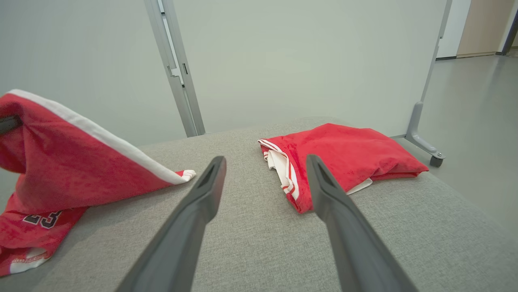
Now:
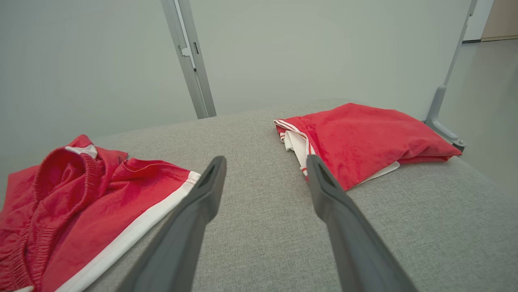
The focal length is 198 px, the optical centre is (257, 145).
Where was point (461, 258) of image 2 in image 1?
[426, 268]
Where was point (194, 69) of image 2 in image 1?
[182, 85]
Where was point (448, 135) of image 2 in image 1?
[427, 148]
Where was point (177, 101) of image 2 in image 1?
[166, 119]
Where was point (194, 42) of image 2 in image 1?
[183, 63]
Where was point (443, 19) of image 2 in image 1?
[416, 42]
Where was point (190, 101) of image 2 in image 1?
[179, 119]
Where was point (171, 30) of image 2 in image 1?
[161, 51]
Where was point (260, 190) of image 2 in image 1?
[243, 208]
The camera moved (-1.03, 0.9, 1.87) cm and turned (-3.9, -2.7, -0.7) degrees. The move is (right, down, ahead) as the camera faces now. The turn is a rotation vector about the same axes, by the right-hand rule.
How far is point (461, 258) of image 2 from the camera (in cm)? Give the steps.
Same point in image 1: (426, 268)
Lens distortion: too large to triangulate
Depth by eye ≈ 16.6 cm
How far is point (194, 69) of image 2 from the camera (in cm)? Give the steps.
Same point in image 1: (182, 85)
Lens distortion: small
With the camera's turn undone = (182, 85) rotated by (3.9, 2.7, 0.7) degrees = (192, 70)
Parallax in x = 192 − 194 = -2 px, too small to triangulate
Depth by eye ≈ 68.8 cm
